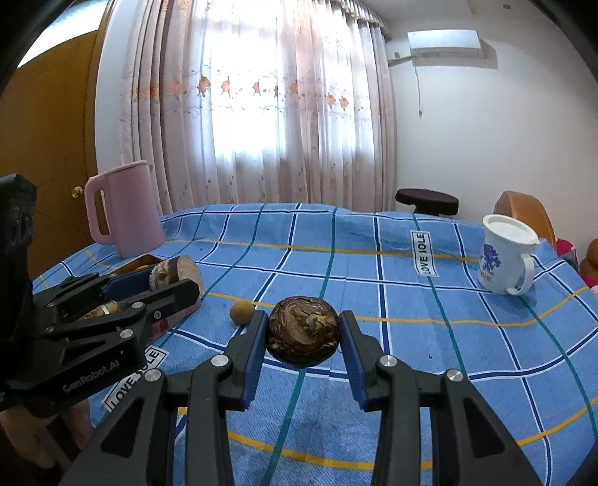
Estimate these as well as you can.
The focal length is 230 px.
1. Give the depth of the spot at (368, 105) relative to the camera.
171.0 centimeters
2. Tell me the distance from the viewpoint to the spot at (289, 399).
15.7 centimeters
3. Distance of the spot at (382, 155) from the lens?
201.4 centimeters
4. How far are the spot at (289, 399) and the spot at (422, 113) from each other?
264.0 centimeters
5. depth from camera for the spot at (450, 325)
20.7 centimeters
